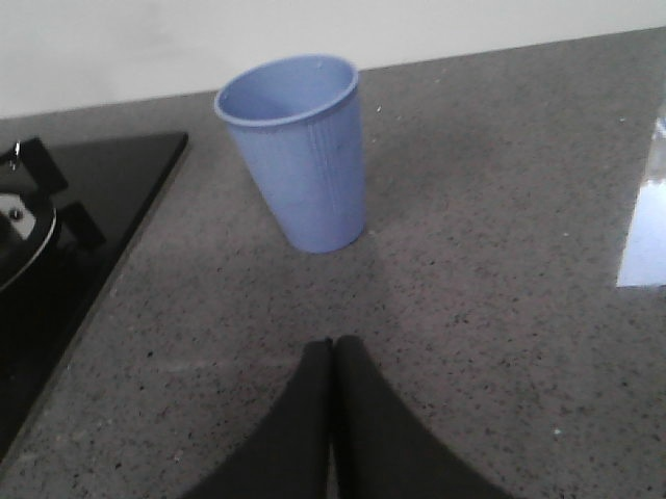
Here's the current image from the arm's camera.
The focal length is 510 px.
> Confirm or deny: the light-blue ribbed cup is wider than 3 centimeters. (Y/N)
Y
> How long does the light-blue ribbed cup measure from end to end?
12.0 centimeters
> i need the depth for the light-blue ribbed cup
27.3 centimeters
